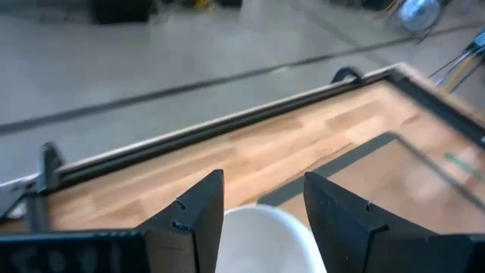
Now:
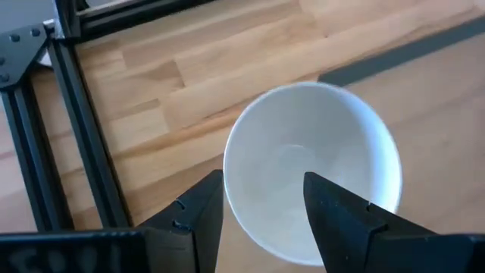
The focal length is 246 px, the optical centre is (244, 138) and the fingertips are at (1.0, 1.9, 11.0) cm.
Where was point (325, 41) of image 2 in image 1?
[256, 174]
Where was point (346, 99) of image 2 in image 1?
[281, 219]
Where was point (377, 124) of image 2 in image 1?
[308, 238]
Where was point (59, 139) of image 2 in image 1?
out of view
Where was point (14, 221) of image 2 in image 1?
out of view
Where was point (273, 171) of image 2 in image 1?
out of view
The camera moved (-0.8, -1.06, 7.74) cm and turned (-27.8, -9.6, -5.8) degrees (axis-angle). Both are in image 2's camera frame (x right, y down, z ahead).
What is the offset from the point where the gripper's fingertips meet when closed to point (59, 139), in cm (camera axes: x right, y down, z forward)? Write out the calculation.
In image 1: out of view, so can't triangulate
Estimated depth ≈ 26.0 cm
Right of the camera ≈ -19.8 cm
Down from the camera ≈ 0.1 cm
From the fingertips = (right, down, depth) − fingertips = (-19.8, 0.1, 26.0) − (1.0, 1.9, 11.0) = (-20.8, -1.8, 15.0) cm
Would closing now pinch that exact spot? no
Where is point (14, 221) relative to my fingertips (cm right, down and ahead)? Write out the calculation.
In image 1: out of view, so can't triangulate
Estimated depth ≈ 22.6 cm
Right of the camera ≈ -21.4 cm
Down from the camera ≈ 7.7 cm
From the fingertips = (right, down, depth) − fingertips = (-21.4, 7.7, 22.6) − (1.0, 1.9, 11.0) = (-22.4, 5.8, 11.6) cm
Would closing now pinch that exact spot? no
